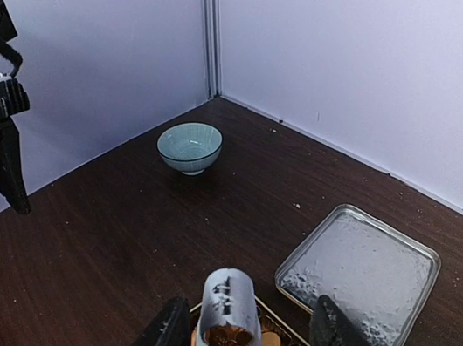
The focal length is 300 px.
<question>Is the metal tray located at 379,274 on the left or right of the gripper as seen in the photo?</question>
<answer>right</answer>
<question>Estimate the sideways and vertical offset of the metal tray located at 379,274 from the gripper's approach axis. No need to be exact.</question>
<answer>right by 7 in, down by 8 in</answer>
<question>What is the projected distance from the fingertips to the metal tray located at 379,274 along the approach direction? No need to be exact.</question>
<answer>around 8 in</answer>
